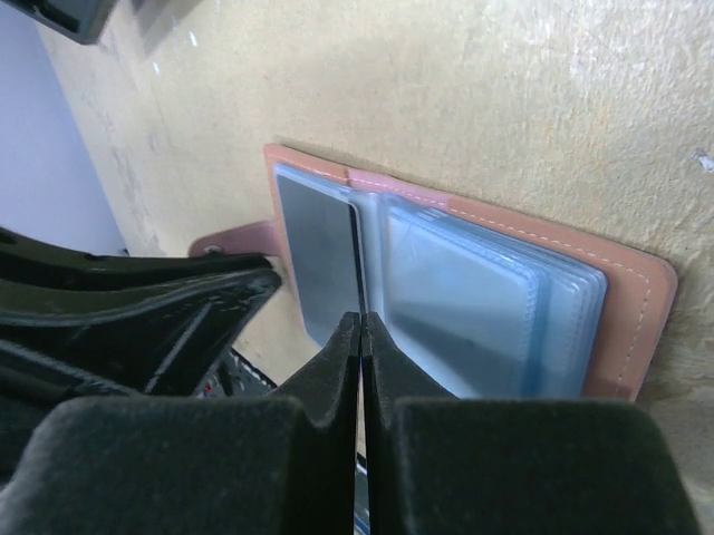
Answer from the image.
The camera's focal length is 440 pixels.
In this image, the depth of pixel (x=58, y=101) is roughly 58.6 cm.
From the viewpoint of this photo, pixel (x=181, y=331) is 19.2 cm away.
The camera's distance to pixel (x=446, y=344) comes out to 13.1 cm.
Pixel (x=514, y=246) sits 10.7 cm from the camera.
The estimated depth of pixel (x=42, y=348) from the camera is 15.6 cm.
The straight-line distance between pixel (x=679, y=380) and pixel (x=278, y=36) is 16.4 cm.
Looking through the camera, pixel (x=278, y=36) is about 16.0 cm away.
Pixel (x=679, y=380) has a depth from the camera of 9.6 cm.
